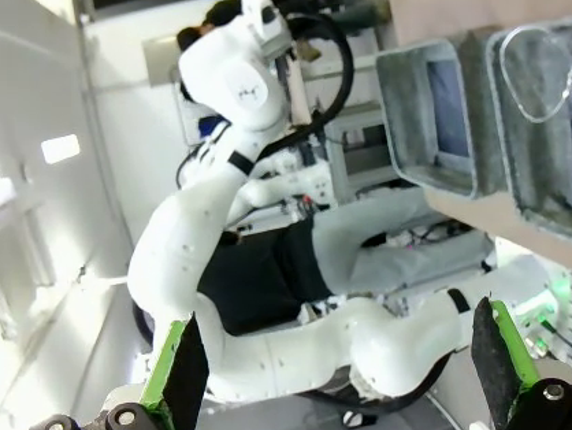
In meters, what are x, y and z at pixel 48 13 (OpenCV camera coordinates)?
(-2.614, -2.137, 4.720)

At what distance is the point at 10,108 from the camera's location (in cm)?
340.0

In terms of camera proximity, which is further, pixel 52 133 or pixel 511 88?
pixel 52 133

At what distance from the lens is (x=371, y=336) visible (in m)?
0.797

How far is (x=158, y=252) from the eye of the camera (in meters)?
0.740

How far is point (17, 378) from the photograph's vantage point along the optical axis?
248.6 cm

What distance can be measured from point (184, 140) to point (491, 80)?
6.208 m

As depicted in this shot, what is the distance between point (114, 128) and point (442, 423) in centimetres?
520.0

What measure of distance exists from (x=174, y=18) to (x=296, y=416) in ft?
16.519

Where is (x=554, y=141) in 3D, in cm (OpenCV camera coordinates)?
(31.7, -8.5, 53.1)

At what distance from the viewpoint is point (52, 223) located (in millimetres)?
3877

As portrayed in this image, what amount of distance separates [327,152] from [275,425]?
3033mm

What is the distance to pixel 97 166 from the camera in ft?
19.565

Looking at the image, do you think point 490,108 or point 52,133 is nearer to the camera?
point 490,108

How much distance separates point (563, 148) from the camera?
1.718 ft

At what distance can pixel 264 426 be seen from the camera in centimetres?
431.7

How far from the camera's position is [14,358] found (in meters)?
2.518

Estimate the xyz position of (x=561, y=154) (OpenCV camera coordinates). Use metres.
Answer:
(0.325, -0.070, 0.528)

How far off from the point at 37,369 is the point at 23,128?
192.9 cm

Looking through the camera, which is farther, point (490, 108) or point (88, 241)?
point (88, 241)

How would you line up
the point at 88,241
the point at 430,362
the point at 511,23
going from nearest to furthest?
the point at 511,23, the point at 430,362, the point at 88,241

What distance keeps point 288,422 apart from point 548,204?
425.5cm

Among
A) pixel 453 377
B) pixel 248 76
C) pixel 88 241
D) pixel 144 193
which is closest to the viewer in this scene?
pixel 248 76
